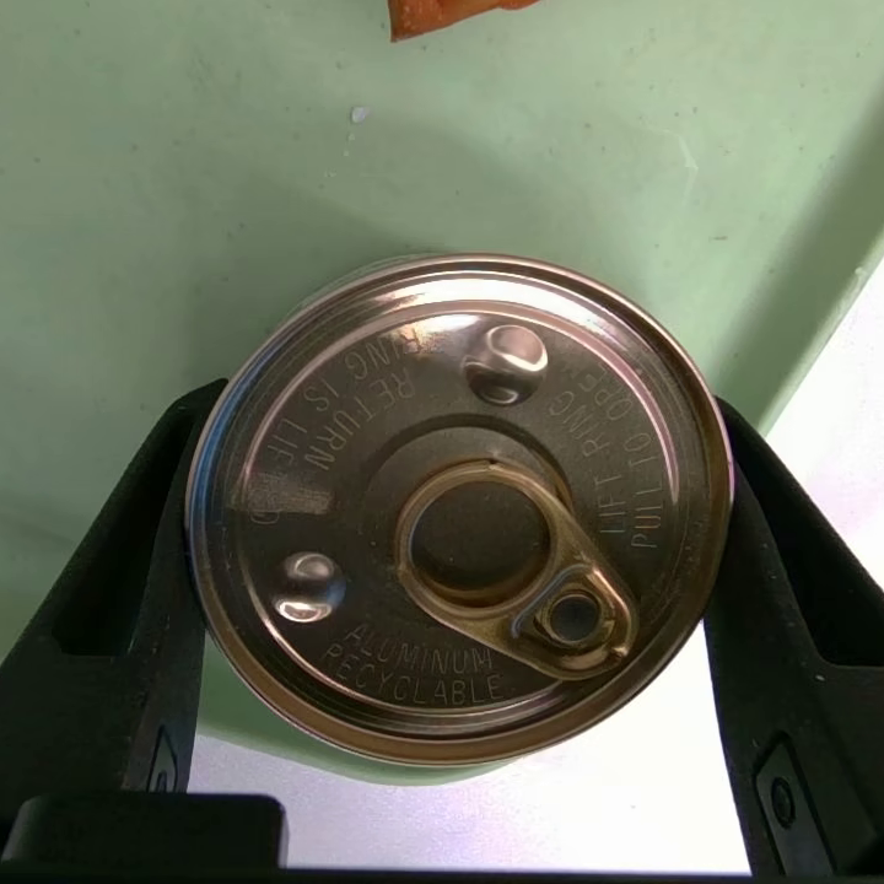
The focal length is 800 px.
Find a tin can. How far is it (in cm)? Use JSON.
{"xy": [461, 489], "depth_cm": 9.3}
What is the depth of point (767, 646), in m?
0.085
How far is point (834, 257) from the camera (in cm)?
12.2
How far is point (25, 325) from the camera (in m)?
0.109
